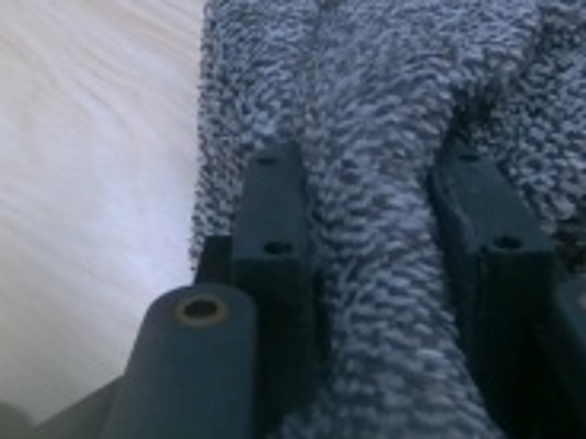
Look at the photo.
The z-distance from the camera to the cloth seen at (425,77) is 3.8 in.
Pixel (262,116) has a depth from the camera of 4.3 in.
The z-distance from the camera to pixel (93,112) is 7.4 in.
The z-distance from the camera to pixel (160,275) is 6.3 in.
